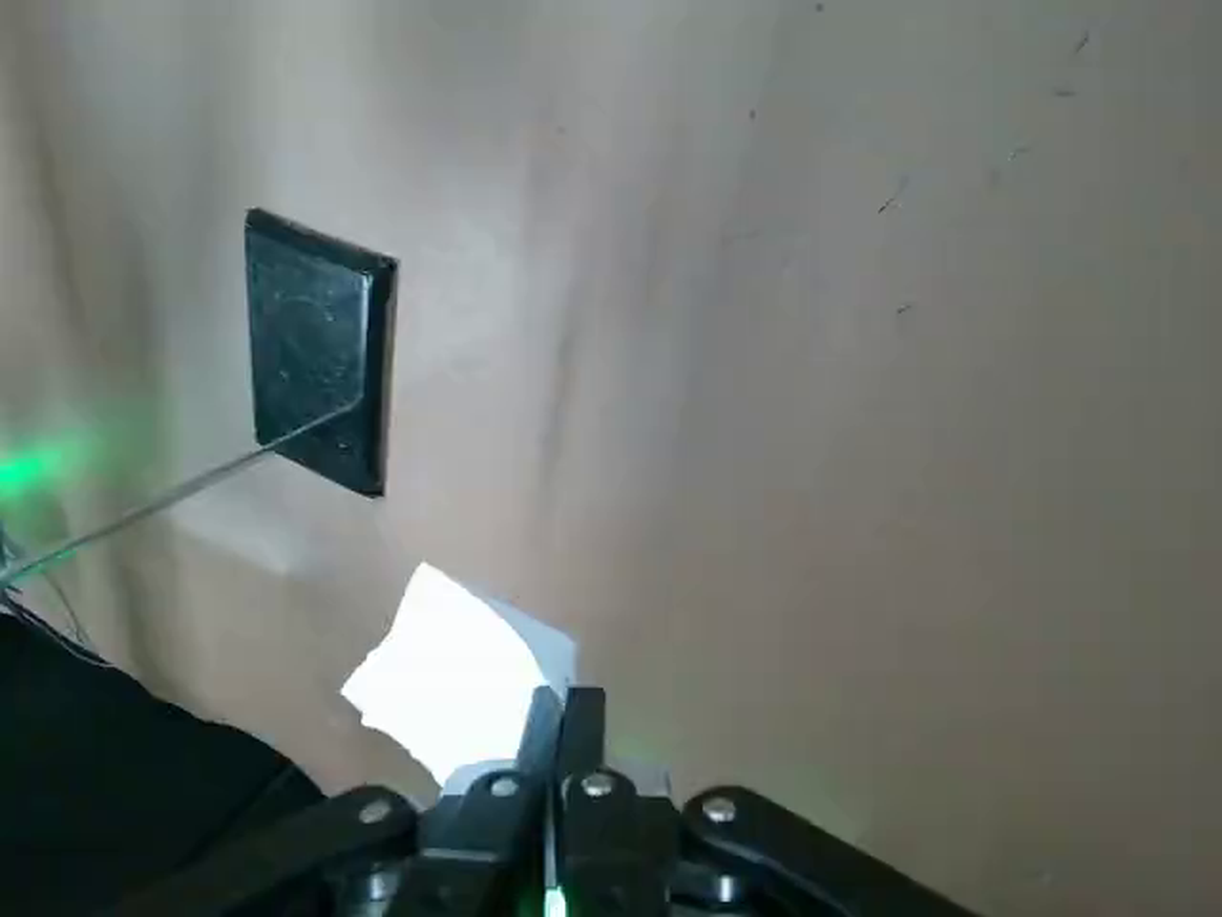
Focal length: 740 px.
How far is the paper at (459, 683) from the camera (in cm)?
16.9
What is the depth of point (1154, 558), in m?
0.399
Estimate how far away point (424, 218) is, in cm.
50.2
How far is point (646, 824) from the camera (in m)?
0.099
